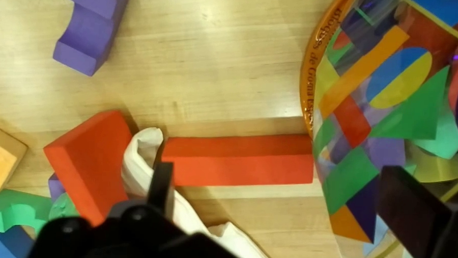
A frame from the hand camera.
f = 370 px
Which way would a fan aimed from the long red block at pixel column 268, row 160 at the green block at pixel column 354, row 171 push the air, right or left as seen by the camera? Answer: Right
If a torch held at the camera lights two identical objects, which ends up lit more weakly, the long red block at pixel column 268, row 160 or the green block at pixel column 354, row 171? Answer: The long red block
Should I advise someone starting from the green block at pixel column 354, row 171 to search to the left in the image for the long red block at pixel column 268, row 160? Answer: Yes
Moving straight at a fixed speed, which of the green block at pixel column 354, row 171 or the long red block at pixel column 268, row 160 would take the camera more seconds to touch? Answer: The long red block
